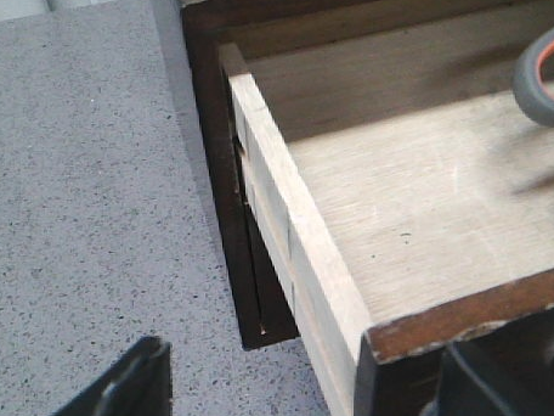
[request] Figure out whether point x=146, y=223 or the drawer located at x=427, y=186 is nearer the camera.
[A] the drawer located at x=427, y=186 [B] point x=146, y=223
[reply] [A]
[request] closer to camera: point x=431, y=67 or point x=403, y=370?
[A] point x=403, y=370 [B] point x=431, y=67
[reply] [A]
[request] In terms of depth, which comes first from the camera: point x=543, y=18 or point x=129, y=3?
[A] point x=129, y=3 [B] point x=543, y=18
[reply] [B]
[request] how much farther is point x=47, y=141 compared to point x=411, y=72
[A] 18.9 cm [B] 37.7 cm
[reply] [A]
